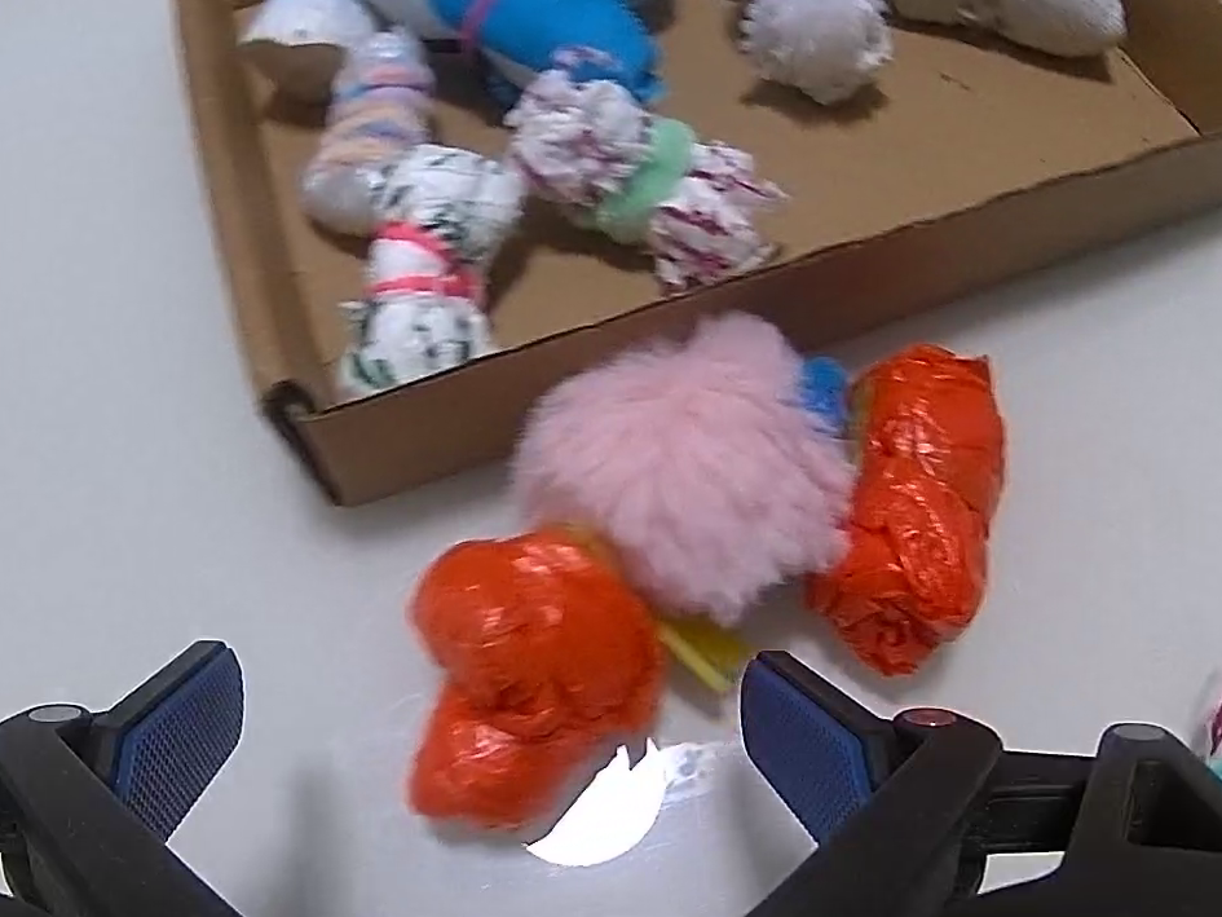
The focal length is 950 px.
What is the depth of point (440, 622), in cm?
16.8
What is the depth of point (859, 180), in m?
0.239
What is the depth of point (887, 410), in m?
0.179
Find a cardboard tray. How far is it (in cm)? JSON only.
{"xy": [992, 161], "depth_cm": 23.3}
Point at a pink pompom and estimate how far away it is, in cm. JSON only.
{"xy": [691, 458], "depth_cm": 16.5}
